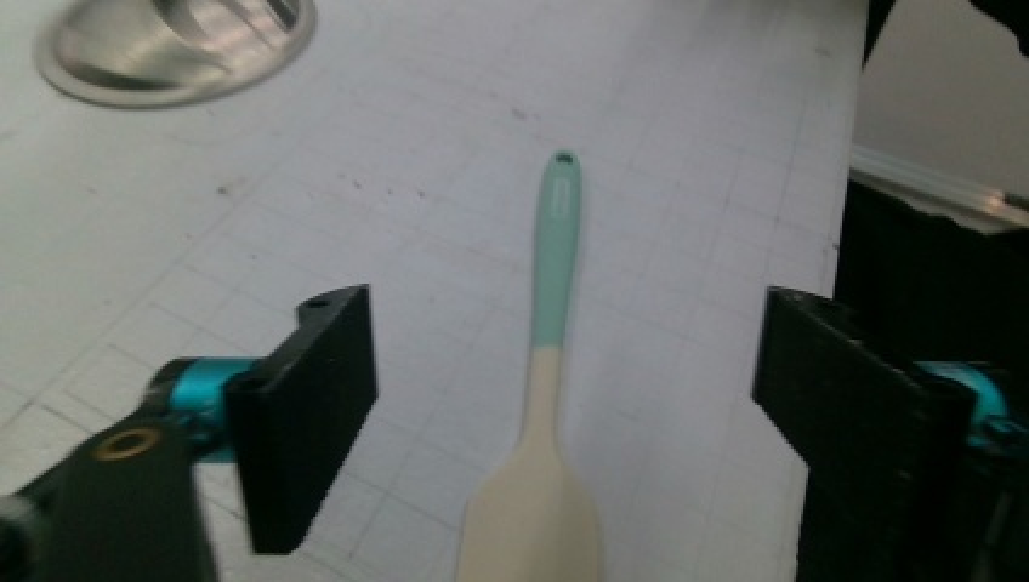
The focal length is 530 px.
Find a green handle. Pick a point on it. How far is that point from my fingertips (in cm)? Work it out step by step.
Where the fingertips would meet: pixel (559, 325), depth ≈ 11.4 cm
Green handle: pixel (561, 175), depth ≈ 24.7 cm
Ahead = object depth - fingertip depth = 24.7 - 11.4 = 13.3 cm
Right of the fingertips ≈ 1.2 cm
Down from the fingertips ≈ -6.1 cm
Straight-line distance = √(ahead² + right² + down²) = √(13.3² + 1.2² + (-6.1)²) = 14.7 cm
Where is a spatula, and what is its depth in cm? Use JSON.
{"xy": [530, 541], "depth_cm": 15.9}
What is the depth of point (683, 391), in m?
0.189
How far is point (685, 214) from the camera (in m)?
0.239
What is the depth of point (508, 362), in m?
0.193
